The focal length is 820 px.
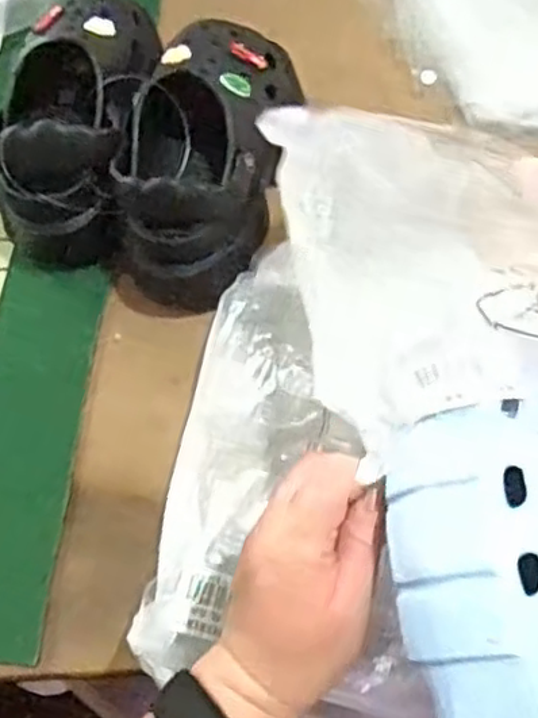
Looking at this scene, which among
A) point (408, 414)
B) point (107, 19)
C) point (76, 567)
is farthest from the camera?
point (107, 19)

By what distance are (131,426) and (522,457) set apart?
289 mm

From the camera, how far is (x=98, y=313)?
2.062 ft

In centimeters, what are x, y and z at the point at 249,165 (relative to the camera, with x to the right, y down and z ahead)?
(-1.4, -13.9, 59.4)

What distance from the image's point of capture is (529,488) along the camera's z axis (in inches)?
13.79

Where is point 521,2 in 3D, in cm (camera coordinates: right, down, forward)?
(21.5, -30.4, 69.5)

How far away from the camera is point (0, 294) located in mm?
640

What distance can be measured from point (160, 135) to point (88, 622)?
0.335m

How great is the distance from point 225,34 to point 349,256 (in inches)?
10.92

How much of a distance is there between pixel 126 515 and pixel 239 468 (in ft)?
0.265

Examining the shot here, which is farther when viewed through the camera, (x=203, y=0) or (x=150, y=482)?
(x=203, y=0)

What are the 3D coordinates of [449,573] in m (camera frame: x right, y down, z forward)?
(0.077, 0.091, 0.345)

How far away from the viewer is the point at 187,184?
557 millimetres

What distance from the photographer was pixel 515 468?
0.354 meters

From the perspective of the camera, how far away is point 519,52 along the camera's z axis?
69.7 centimetres

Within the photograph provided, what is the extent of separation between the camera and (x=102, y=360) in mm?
591

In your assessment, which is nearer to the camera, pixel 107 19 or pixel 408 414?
pixel 408 414

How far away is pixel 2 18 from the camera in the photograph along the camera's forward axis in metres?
0.751

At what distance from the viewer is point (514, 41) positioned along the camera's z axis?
2.294 ft

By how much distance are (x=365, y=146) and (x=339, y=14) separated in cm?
32.3

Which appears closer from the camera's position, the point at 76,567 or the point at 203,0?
the point at 76,567

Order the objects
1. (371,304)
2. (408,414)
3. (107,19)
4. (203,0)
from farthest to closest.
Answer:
(203,0) > (107,19) > (371,304) > (408,414)

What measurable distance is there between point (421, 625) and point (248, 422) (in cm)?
22.2
